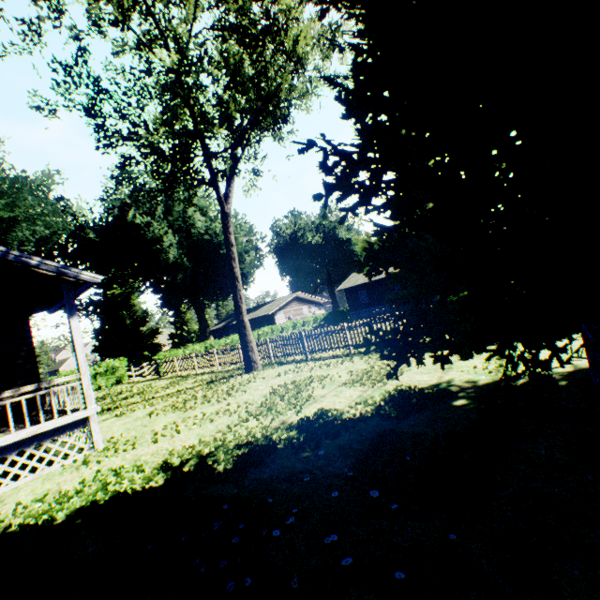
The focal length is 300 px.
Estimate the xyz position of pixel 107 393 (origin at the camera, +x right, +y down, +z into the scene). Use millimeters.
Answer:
(-13516, 6544, 21047)

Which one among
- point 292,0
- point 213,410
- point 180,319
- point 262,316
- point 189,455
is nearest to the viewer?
point 189,455

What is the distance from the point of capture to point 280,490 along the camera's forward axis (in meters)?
3.94

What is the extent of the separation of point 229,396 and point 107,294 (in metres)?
58.5

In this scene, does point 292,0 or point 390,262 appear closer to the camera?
point 390,262

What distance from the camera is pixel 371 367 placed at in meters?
9.66

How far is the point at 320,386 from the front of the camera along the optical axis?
351 inches

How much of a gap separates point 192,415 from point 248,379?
430 centimetres

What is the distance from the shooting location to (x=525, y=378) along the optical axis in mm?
5773

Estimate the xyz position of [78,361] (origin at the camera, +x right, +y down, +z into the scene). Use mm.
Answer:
(-5849, 1620, 7914)

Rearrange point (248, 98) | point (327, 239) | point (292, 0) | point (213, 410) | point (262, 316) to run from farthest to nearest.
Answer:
point (327, 239), point (262, 316), point (248, 98), point (292, 0), point (213, 410)

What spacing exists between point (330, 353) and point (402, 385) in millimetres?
8024

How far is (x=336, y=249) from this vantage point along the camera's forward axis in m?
56.1

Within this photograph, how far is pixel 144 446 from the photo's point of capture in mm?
7195

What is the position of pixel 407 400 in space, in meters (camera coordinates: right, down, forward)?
(2.14, 2.01, 5.98)

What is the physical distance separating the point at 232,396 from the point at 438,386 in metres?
6.87

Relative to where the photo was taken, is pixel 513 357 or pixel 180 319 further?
pixel 180 319

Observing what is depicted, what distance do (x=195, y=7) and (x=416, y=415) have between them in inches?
669

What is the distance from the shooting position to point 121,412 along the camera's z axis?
12.1 m

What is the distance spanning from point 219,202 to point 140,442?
11.9 m

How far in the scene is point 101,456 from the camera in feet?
23.3

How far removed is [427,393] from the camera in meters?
6.03

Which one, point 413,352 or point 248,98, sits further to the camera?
point 248,98
